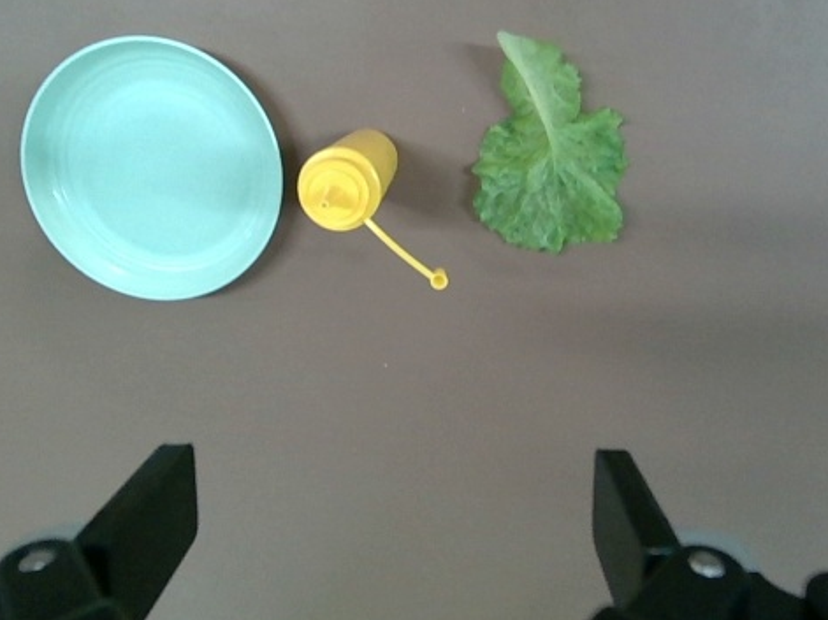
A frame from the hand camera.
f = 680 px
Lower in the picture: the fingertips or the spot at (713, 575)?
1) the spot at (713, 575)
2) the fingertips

1

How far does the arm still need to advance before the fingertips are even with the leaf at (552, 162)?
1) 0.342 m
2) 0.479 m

1

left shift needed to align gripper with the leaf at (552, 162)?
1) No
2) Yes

1

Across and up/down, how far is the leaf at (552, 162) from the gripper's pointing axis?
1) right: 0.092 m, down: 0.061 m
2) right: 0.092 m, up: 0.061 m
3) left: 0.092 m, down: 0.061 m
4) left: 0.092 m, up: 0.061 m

2

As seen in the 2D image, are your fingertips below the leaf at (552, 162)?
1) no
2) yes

2

